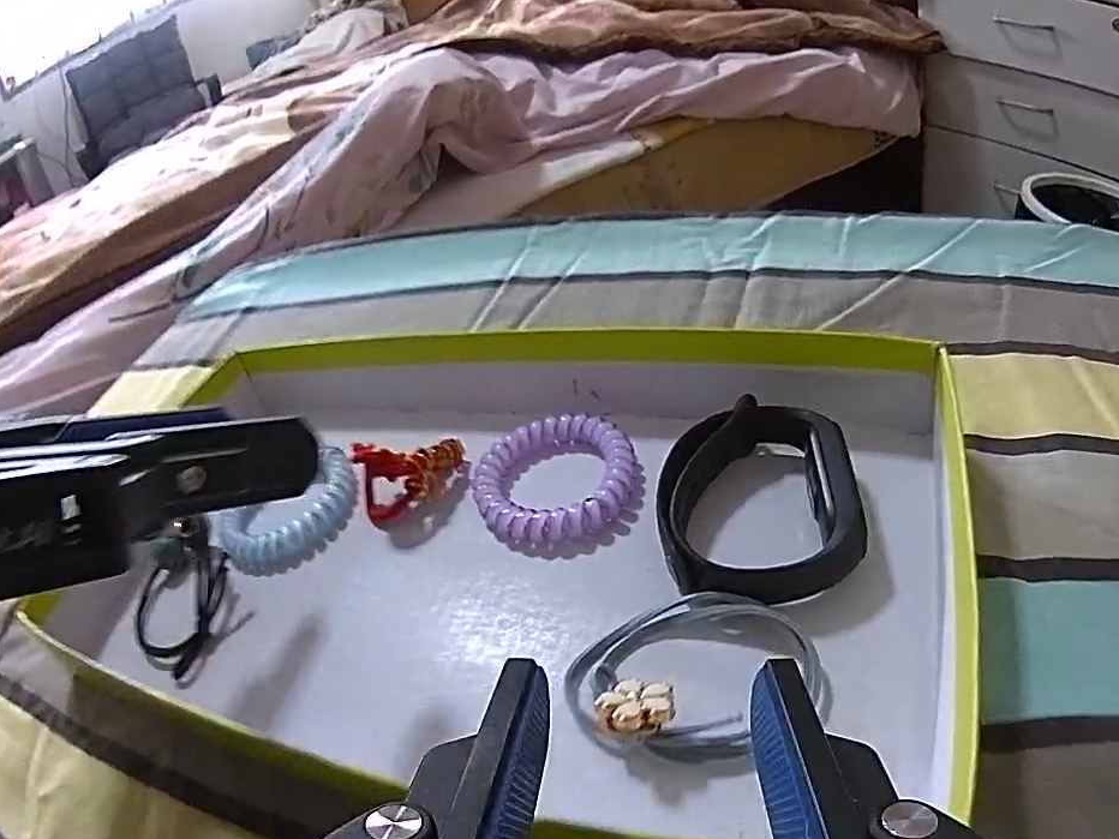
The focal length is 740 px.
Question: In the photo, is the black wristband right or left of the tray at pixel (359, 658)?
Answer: right

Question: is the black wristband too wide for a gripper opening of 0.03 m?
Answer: Yep.

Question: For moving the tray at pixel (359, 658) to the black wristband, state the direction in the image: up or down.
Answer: up

